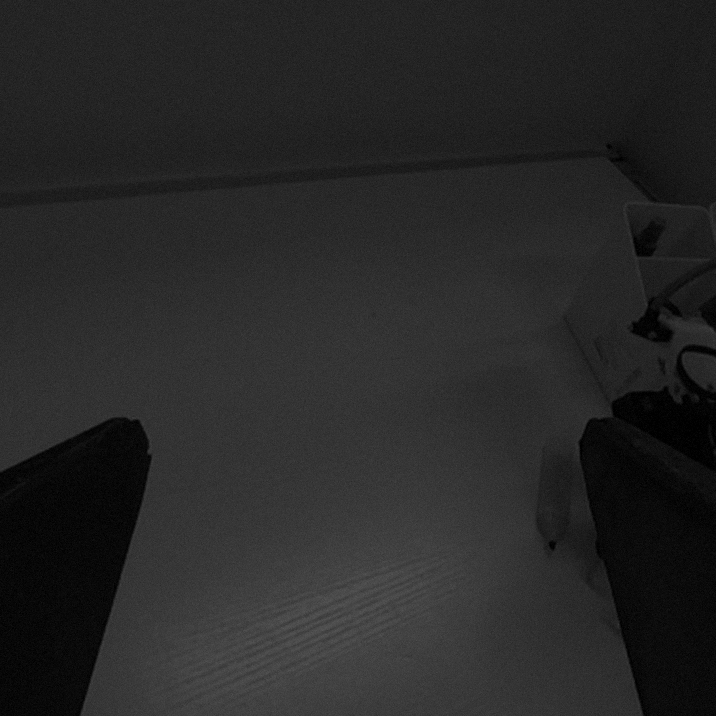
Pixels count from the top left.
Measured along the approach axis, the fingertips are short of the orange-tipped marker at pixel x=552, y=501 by 18 cm.
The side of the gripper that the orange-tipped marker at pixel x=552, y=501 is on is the right.
